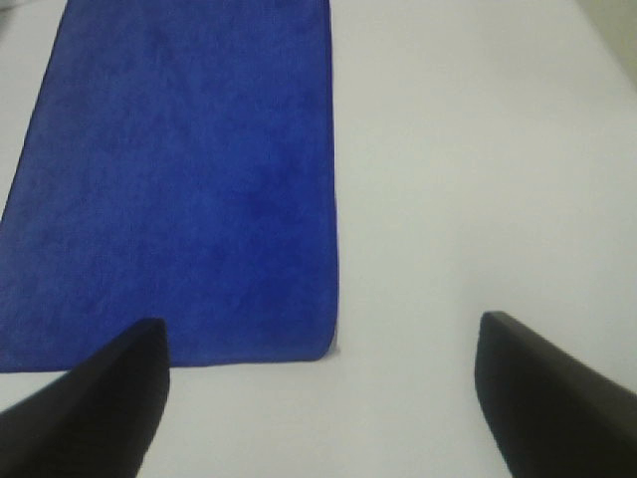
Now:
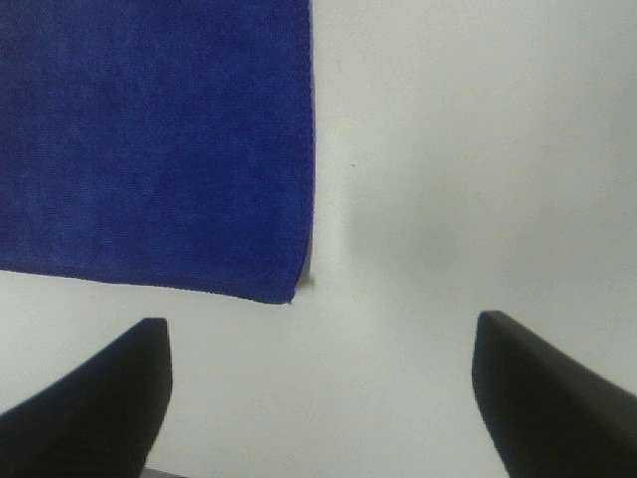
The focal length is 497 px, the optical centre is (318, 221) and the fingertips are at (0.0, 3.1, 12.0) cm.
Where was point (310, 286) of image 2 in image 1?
[336, 354]
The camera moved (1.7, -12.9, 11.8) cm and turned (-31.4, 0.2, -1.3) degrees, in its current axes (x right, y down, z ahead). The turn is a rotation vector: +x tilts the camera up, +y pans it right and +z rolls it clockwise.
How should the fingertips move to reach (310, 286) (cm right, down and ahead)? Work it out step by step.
Match in image 1: (336, 354)
Lens distortion: small
Corrected for the turn = (336, 354) rotated by (31.4, -0.2, 1.3) degrees = (334, 75)
Parallax in y = 75 − 286 = -211 px
Pixels from centre = 75 − 221 = -146 px
Depth = (focal length × move down − pixels from centre × move ahead) / parallax = (497 × (-12.9) − (-146) × 11.8) / (-211) = (-6411.3 − (-1722.8)) / (-211) = -4688.5 / (-211) = 22.2 cm
Right of the camera = (x − centre x) × depth / focal length = (310 − 318) × 22.2 / 497 = -0.4 cm
Down from the camera = (y − centre y) × depth / focal length = (286 − 221) × 22.2 / 497 = 2.9 cm
Offset = (right, down, depth) − fingertips = (-0.4, 2.9, 22.2) − (0.0, 3.1, 12.0) = (-0.4, -0.2, 10.2) cm
Is that point where the fingertips would close? no
